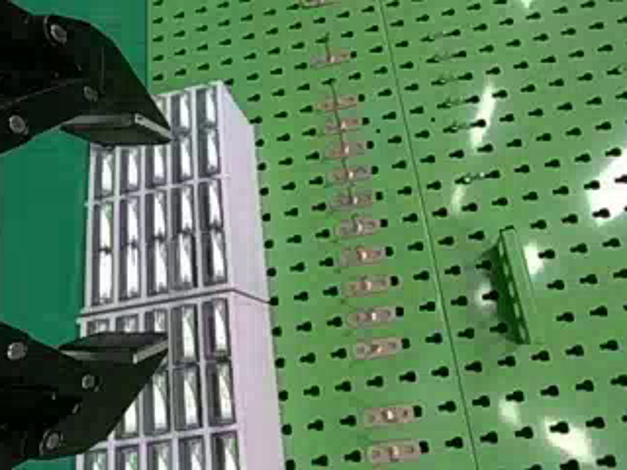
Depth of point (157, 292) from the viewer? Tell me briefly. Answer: The depth of point (157, 292) is 59.1 cm.
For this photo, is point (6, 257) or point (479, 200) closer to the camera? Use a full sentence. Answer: Of the two, point (6, 257) and point (479, 200), the one nearest the camera is point (6, 257).
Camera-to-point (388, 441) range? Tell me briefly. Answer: The picture puts point (388, 441) at a depth of 61.0 cm.
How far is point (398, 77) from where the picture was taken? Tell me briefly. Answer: The picture puts point (398, 77) at a depth of 77.9 cm.
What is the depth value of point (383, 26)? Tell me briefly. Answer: The camera sees point (383, 26) at a depth of 81.9 cm.
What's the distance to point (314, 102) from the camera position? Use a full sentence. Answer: As far as I can tell, point (314, 102) is 80.3 cm from the camera.
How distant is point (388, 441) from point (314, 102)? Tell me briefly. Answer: The distance from point (314, 102) to point (388, 441) is 59.6 cm.
